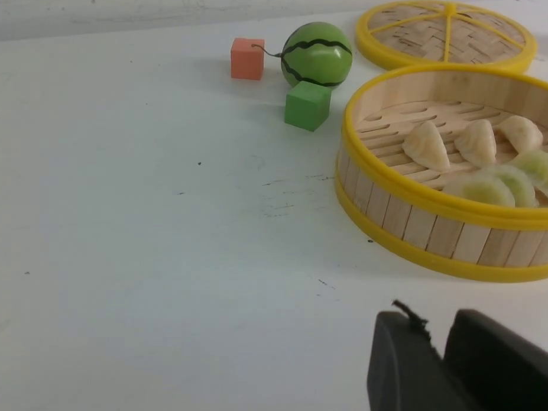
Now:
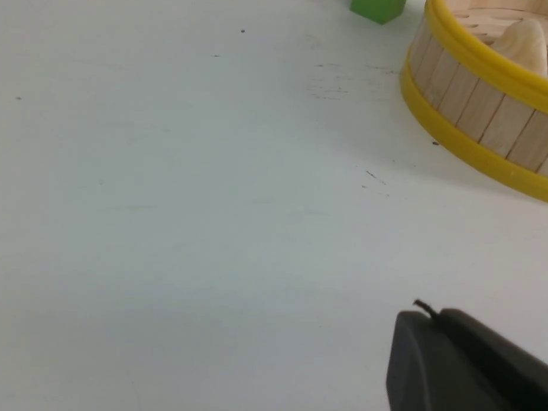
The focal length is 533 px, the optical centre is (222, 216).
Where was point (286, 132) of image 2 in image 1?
[249, 257]
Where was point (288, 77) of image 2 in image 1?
[243, 201]
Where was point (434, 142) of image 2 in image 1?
[369, 239]
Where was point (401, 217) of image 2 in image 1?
[351, 319]
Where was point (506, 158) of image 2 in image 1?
[426, 250]
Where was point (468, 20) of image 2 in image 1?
[381, 121]
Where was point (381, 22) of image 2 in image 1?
[311, 130]
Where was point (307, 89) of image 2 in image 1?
[260, 209]
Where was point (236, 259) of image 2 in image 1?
[227, 387]
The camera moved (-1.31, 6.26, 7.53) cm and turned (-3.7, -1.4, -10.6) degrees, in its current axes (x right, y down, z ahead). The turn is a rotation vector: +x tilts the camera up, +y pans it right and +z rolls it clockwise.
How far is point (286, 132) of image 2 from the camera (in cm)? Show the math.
Same point in image 1: (249, 257)
Lens distortion: small
Corrected for the turn = (249, 257) rotated by (3.7, 1.4, 10.6) degrees = (257, 228)
Disparity in y = 228 - 132 = 96 px
Pixels from centre = 228 - 216 = 12 px
Depth = (focal length * move down - pixels from centre * move ahead) / disparity = (533 * 6.26 - 12 * 7.53) / 96 = (3336.58 - 90.36) / 96 = 3246.22 / 96 = 33.8 cm
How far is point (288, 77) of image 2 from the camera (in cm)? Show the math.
Same point in image 1: (243, 201)
Lens distortion: small
Corrected for the turn = (243, 201) rotated by (3.7, 1.4, 10.6) degrees = (262, 172)
Disparity in y = 172 - 77 = 95 px
Pixels from centre = 172 - 216 = -44 px
Depth = (focal length * move down - pixels from centre * move ahead) / disparity = (533 * 6.26 - (-44) * 7.53) / 95 = (3336.58 - (-331.32)) / 95 = 3667.9 / 95 = 38.6 cm
